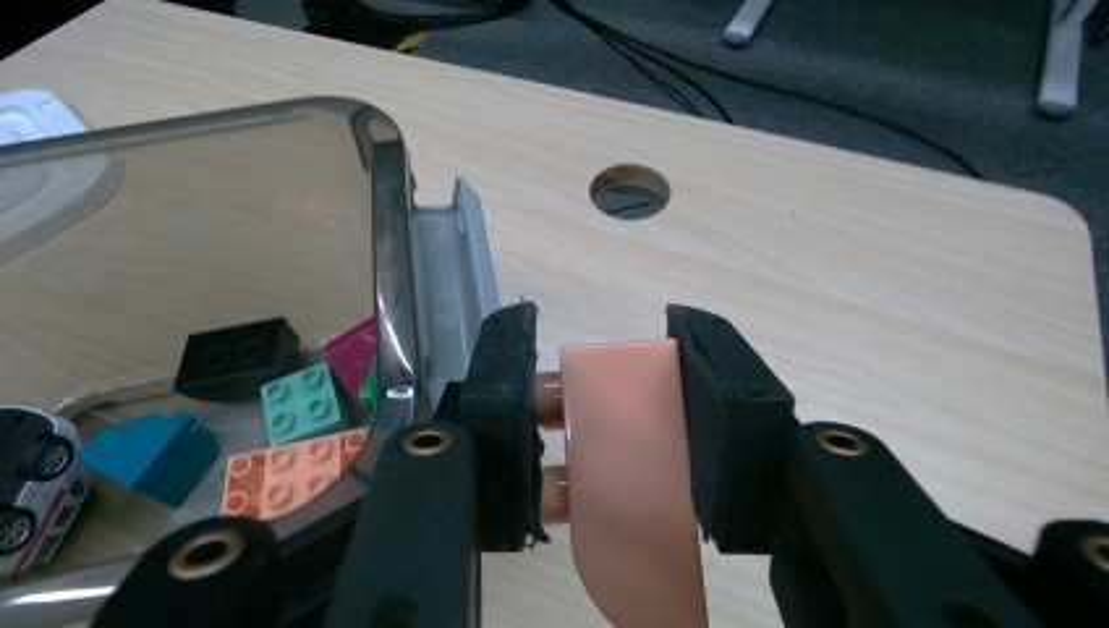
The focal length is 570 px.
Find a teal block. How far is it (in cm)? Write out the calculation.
Location: (302, 399)
Opposite edges: (267, 418), (339, 394)
Size in pixels = √((339 - 267)² + (418 - 394)²) = 76 px
True size ≈ 3.1 cm
Distance from the camera = focal length × true size / size in pixels = 570 × 3.1 / 76 = 23.2 cm
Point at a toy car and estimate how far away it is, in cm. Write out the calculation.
Location: (43, 477)
Opposite edges: (44, 412), (44, 561)
Size in pixels = 561 - 412 = 149 px
True size ≈ 6.1 cm
Distance from the camera = focal length × true size / size in pixels = 570 × 6.1 / 149 = 23.3 cm
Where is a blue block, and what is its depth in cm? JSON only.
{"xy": [155, 451], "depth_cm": 23.5}
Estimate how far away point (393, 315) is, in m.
0.150
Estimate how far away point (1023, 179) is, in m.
1.203
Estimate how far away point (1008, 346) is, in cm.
27.8
